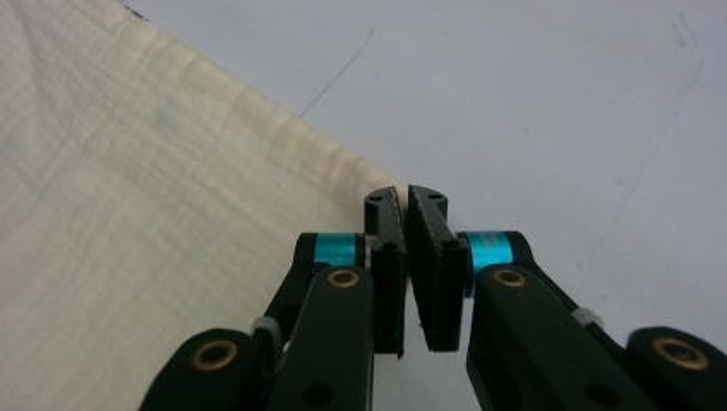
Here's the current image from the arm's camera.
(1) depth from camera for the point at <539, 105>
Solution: Approximately 15.7 cm
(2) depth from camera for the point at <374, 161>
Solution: Approximately 15.2 cm
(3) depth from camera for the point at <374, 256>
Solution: Approximately 7.8 cm
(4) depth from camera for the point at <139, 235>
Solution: Approximately 15.1 cm
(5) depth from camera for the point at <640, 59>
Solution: Approximately 16.2 cm
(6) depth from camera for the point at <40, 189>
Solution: Approximately 16.6 cm
